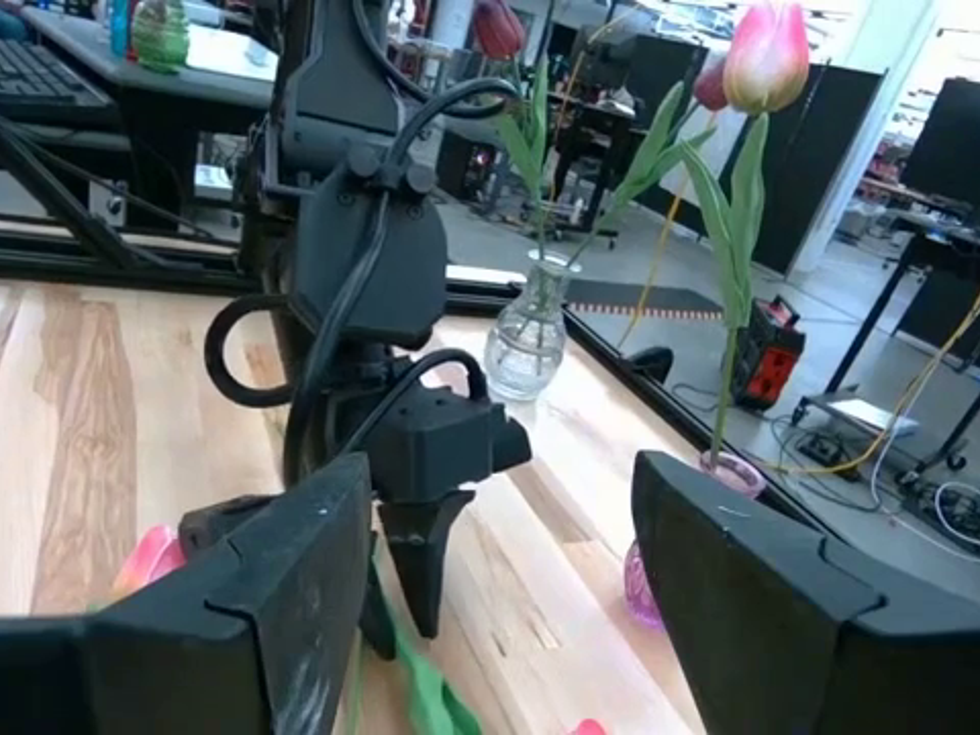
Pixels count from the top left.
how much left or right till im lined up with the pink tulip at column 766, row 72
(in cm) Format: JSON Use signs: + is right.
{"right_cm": 13.0}
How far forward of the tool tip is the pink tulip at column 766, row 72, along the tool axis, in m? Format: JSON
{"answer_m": 0.218}
